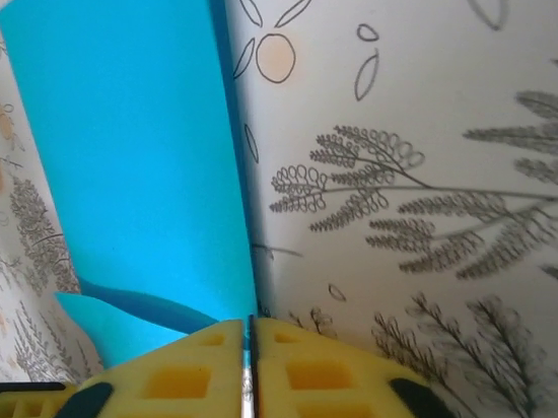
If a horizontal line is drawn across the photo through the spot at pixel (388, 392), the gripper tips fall above it.
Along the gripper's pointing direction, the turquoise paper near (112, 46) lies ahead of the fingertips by 0.04 m.
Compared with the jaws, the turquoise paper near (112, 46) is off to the left.
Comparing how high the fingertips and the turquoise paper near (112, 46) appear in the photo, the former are lower.
